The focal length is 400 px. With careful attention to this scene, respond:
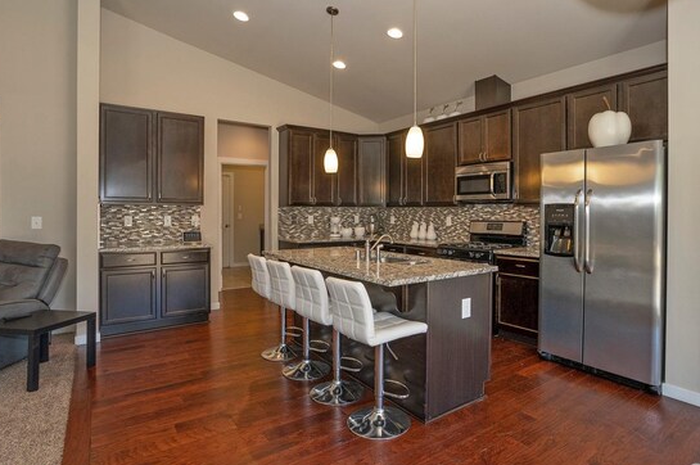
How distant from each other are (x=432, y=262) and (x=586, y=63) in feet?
9.46

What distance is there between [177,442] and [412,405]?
4.71 feet

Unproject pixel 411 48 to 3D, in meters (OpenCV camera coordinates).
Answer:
(0.70, -2.08, 4.46)

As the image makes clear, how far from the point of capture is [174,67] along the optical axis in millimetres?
5378

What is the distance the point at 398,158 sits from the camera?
242 inches

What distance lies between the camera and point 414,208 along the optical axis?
634 centimetres

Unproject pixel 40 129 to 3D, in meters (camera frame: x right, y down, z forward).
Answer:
(-3.36, -1.13, 4.55)

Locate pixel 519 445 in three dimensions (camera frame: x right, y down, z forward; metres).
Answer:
(0.98, 1.22, 2.30)

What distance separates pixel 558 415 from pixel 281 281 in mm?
2141

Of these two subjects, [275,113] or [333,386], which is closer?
[333,386]

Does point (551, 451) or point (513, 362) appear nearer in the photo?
point (551, 451)

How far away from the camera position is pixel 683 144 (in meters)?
2.71

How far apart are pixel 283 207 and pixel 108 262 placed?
240 centimetres

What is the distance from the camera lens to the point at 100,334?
177 inches

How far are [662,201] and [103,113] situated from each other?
544cm

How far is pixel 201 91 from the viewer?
5.57 meters

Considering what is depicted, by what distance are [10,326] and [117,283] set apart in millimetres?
1331

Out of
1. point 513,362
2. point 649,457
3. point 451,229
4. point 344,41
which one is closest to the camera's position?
point 649,457

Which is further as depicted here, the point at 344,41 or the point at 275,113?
the point at 275,113

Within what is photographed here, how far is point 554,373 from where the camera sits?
334 centimetres

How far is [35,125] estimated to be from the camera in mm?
4532

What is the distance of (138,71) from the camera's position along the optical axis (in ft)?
16.9

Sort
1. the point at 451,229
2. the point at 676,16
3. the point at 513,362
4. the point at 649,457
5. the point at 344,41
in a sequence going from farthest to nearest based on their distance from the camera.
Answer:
the point at 451,229
the point at 344,41
the point at 513,362
the point at 676,16
the point at 649,457
